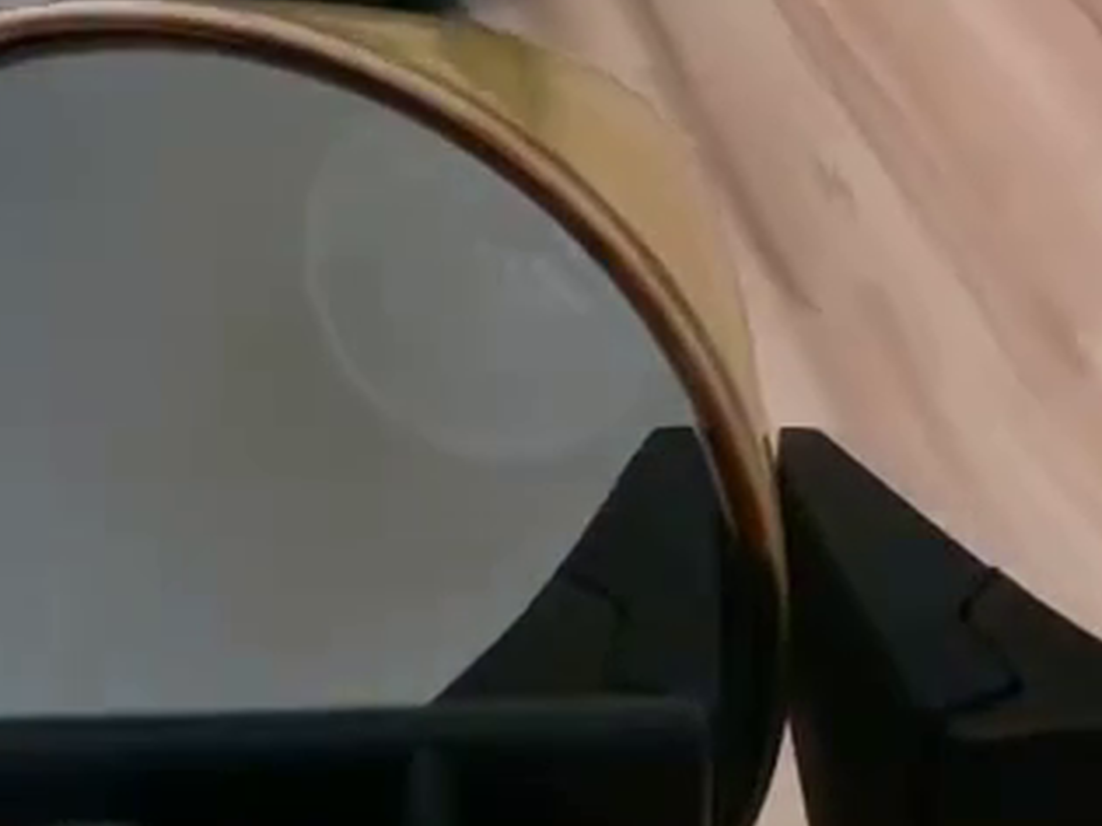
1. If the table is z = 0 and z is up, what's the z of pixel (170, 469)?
Approximately 34.4 centimeters
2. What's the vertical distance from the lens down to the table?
Approximately 46.7 centimeters
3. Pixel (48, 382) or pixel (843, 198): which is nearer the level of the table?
Pixel (843, 198)
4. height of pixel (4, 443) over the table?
Approximately 35.9 centimeters
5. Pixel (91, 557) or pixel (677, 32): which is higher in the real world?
Pixel (91, 557)
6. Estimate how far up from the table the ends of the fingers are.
Approximately 36.0 centimeters
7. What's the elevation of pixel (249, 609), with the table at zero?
Approximately 33.8 centimeters
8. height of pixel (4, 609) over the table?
Approximately 35.3 centimeters
